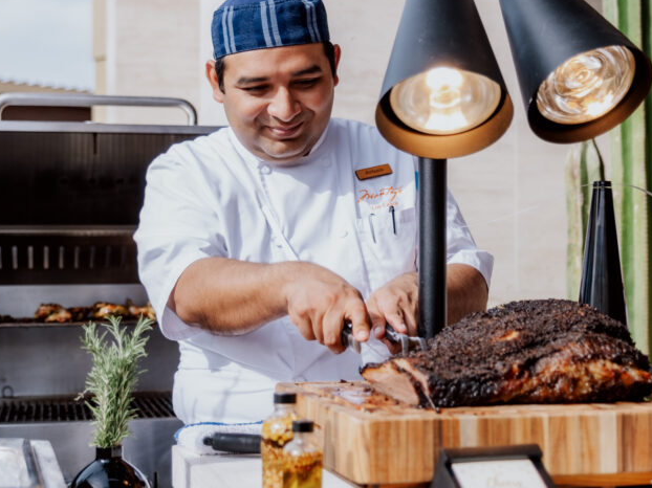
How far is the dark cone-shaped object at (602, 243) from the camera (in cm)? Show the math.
Endpoints: (595, 180), (611, 318)
Physical size ≈ 21.0 cm
Apparent size = sqrt((611 - 595)^2 + (318 - 180)^2) = 139 px
Focal length ≈ 830 px
Distance = focal length * physical size / apparent size = 830 * 21.0 / 139 = 125.4 cm
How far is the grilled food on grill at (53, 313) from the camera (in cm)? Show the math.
Endpoints: (34, 314), (72, 314)
Physical size ≈ 13.7 cm
Apparent size = 72 - 34 = 38 px
Distance = focal length * physical size / apparent size = 830 * 13.7 / 38 = 299.2 cm
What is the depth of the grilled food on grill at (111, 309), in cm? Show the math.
Endpoints: (92, 310), (129, 310)
Physical size ≈ 13.4 cm
Apparent size = 129 - 92 = 37 px
Distance = focal length * physical size / apparent size = 830 * 13.4 / 37 = 300.6 cm
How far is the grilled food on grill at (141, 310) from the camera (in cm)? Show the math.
Endpoints: (127, 309), (154, 311)
Physical size ≈ 9.9 cm
Apparent size = sqrt((154 - 127)^2 + (311 - 309)^2) = 27 px
Distance = focal length * physical size / apparent size = 830 * 9.9 / 27 = 304.3 cm
